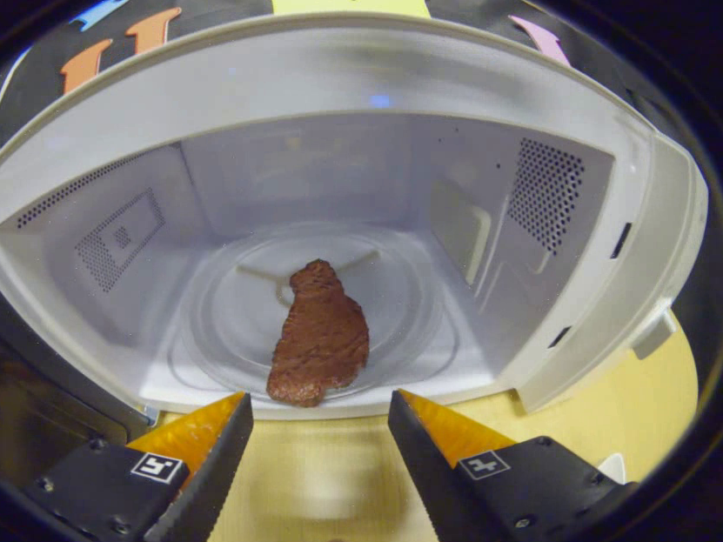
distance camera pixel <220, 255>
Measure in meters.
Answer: Approx. 0.327 meters.
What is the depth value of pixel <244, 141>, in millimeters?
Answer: Approx. 292 millimeters.
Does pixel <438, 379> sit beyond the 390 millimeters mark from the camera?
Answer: No.
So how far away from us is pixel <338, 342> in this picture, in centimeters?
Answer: Approx. 21.9 centimeters.
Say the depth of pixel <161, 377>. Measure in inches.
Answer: Approx. 6.9 inches.
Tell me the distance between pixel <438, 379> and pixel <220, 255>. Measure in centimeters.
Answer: Approx. 30.0 centimeters.
